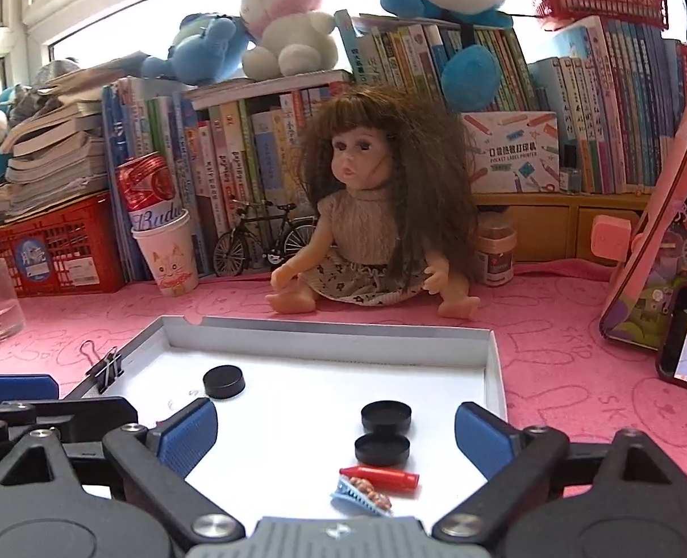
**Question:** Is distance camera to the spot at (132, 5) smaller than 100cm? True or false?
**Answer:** true

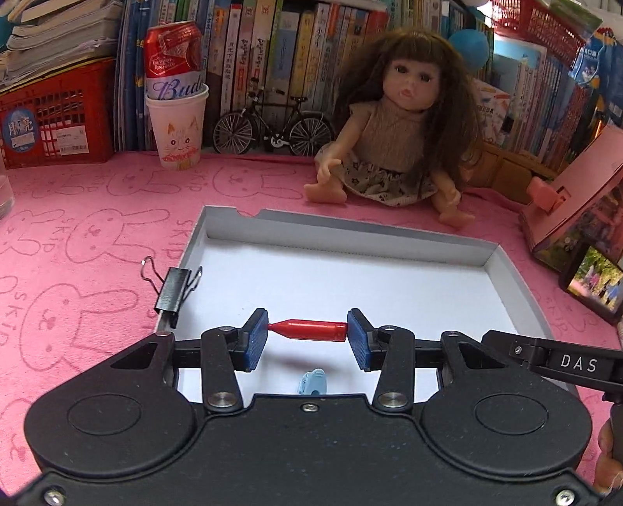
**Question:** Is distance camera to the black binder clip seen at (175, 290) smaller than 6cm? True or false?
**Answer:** false

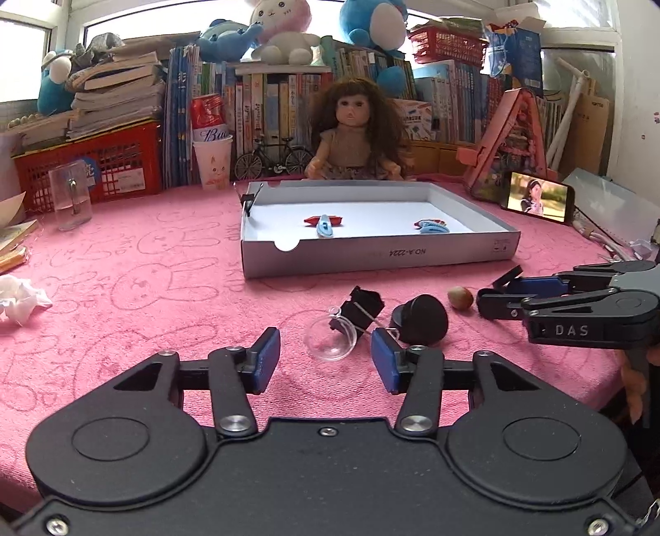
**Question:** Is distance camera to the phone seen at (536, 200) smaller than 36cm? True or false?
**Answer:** false

